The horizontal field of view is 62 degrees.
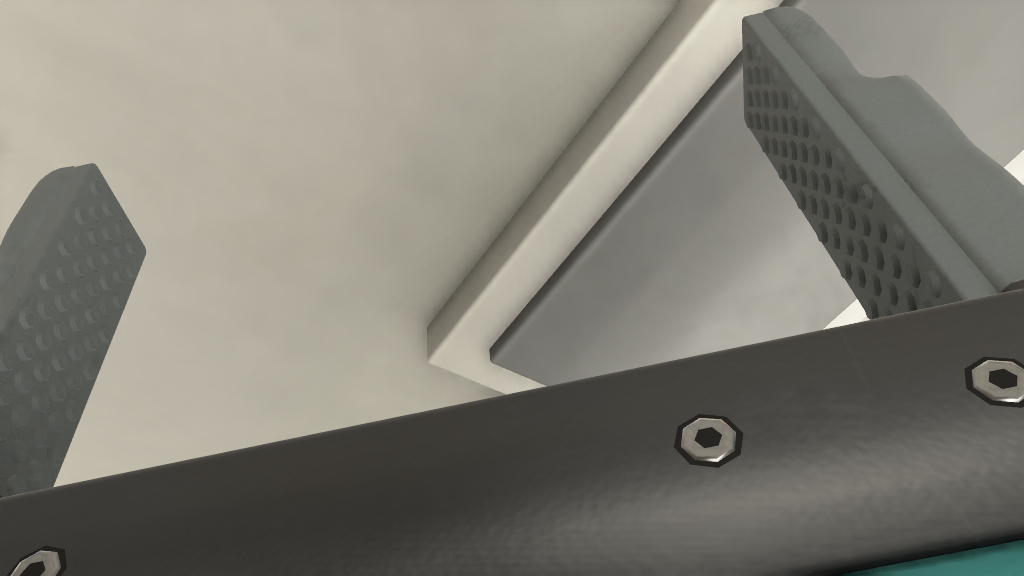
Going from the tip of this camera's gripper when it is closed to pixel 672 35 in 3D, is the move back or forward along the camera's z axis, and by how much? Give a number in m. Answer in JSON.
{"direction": "forward", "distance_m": 0.156}

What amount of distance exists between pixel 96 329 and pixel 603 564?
0.108 m

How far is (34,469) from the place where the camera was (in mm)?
112

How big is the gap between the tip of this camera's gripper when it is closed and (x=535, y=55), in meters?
0.185

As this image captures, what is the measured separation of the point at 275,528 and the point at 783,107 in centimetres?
9.7

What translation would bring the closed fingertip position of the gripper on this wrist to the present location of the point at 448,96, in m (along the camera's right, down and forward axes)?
(-0.010, -0.048, 0.180)

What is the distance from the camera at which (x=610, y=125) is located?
320 mm

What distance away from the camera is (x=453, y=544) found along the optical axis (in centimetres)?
5.8

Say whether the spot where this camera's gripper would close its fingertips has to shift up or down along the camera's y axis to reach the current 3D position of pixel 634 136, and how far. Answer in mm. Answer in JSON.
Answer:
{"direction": "up", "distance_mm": 31}

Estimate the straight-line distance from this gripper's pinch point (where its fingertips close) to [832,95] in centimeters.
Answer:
6.7

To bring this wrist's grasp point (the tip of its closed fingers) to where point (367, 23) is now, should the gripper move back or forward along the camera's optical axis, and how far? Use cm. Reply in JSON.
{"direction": "forward", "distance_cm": 15.9}

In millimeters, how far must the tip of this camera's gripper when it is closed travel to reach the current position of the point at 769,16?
60

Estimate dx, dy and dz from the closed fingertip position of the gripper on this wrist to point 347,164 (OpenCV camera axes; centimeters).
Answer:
(-5.1, -2.4, 19.5)

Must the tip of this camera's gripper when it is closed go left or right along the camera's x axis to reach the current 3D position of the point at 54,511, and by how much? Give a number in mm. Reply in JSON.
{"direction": "left", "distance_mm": 21}

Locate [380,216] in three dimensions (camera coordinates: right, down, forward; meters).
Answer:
(-0.056, -0.030, 0.361)

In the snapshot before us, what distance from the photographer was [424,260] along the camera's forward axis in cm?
37.8

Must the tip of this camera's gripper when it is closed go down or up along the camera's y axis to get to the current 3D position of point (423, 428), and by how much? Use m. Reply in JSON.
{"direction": "down", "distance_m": 0.037}

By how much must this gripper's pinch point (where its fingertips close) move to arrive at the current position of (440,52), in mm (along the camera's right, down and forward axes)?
(-12, -62, 169)

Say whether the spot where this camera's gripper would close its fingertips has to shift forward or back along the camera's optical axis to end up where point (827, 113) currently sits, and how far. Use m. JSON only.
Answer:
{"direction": "back", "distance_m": 0.036}

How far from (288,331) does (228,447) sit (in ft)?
0.289
